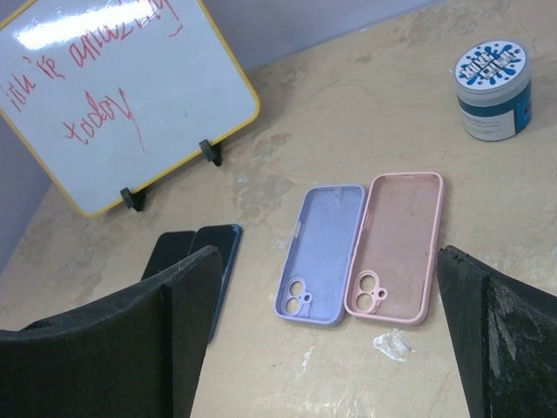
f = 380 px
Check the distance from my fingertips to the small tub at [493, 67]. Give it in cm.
Roughly 27 centimetres.

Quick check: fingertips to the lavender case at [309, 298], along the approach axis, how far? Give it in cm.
Roughly 9 centimetres.

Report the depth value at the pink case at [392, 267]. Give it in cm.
Roughly 35 centimetres.

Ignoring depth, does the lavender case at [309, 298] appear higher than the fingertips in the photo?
No.

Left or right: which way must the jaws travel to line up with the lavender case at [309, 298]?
Left.

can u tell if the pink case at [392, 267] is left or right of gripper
Right.

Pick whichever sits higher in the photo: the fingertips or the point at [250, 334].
The fingertips.

